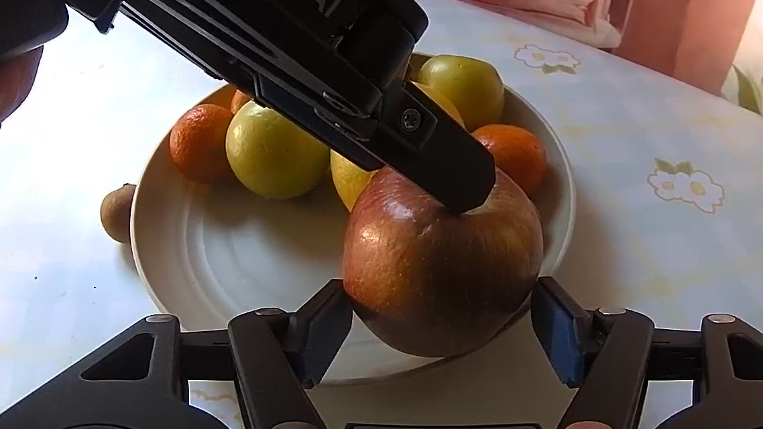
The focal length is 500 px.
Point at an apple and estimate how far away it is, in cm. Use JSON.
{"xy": [434, 281], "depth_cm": 11.1}
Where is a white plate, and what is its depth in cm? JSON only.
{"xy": [218, 253], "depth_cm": 20.1}
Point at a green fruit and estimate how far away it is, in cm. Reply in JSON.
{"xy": [277, 159], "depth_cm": 19.8}
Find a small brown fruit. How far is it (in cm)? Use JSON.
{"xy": [117, 202], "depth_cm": 19.2}
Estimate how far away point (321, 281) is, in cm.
19.4
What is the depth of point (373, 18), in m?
0.069
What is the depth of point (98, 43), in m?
0.341
